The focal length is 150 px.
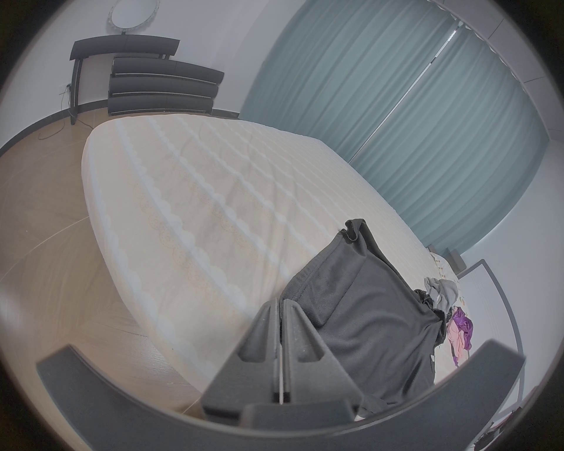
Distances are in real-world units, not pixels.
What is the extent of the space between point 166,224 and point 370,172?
1701mm

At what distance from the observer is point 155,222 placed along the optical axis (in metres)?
0.150

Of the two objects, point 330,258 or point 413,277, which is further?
point 413,277

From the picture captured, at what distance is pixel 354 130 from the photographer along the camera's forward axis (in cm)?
129.0

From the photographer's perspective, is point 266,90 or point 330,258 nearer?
point 330,258

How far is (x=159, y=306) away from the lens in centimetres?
11.0

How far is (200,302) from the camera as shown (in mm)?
131

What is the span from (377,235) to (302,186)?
1.038ft

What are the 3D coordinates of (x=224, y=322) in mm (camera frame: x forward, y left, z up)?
(131, 57, -97)

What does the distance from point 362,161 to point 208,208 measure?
1.627 m

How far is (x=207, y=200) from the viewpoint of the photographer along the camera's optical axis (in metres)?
0.211

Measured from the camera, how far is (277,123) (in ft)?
5.506

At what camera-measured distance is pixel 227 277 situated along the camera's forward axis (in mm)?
161

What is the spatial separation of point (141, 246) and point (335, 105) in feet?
6.036

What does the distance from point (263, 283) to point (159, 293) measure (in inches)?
4.58

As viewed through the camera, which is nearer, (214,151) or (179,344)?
(179,344)

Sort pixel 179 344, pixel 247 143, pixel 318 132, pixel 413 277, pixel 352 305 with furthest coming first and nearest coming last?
pixel 318 132
pixel 413 277
pixel 247 143
pixel 352 305
pixel 179 344

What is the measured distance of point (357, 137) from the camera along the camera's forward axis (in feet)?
4.278

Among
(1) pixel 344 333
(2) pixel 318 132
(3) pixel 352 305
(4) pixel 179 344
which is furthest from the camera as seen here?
(2) pixel 318 132

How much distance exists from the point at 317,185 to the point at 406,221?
1.524m

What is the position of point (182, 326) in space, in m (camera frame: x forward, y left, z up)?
(0.110, 0.093, -0.095)

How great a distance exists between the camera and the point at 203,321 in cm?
12.2

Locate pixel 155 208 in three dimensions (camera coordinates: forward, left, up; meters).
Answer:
(0.159, 0.161, 0.022)
